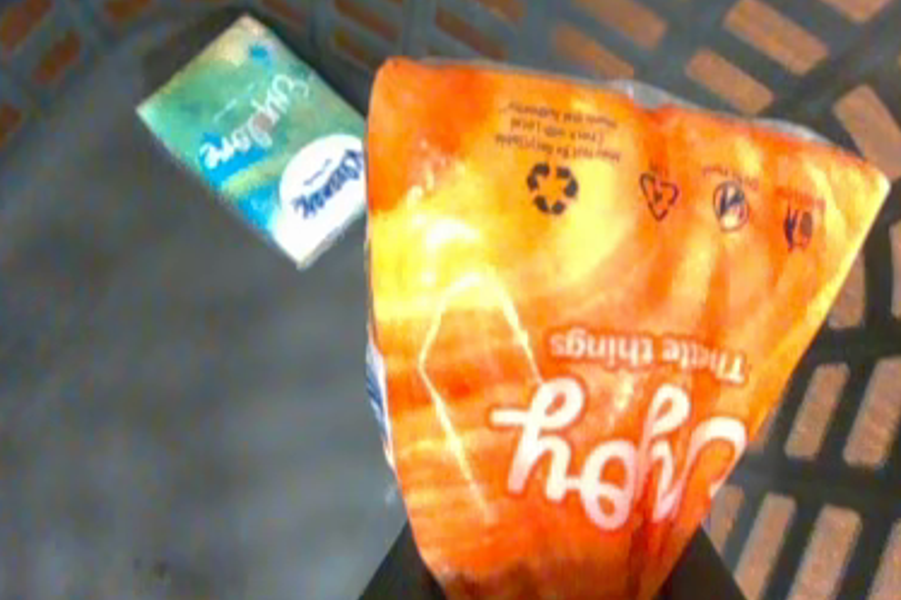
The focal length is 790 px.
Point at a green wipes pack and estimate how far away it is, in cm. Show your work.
Position in the image: (249, 116)
Endpoints: (190, 62), (353, 217)
Span in the image = sqrt((353 - 190)**2 + (217 - 62)**2) = 225 px
True span ~ 7.3 cm
Distance = focal length * true span / span in the image = 790 * 7.3 / 225 = 25.6 cm
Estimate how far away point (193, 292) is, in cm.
26.7
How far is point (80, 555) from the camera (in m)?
0.246
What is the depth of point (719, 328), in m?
0.072
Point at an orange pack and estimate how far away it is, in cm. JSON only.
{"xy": [617, 242], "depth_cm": 7.0}
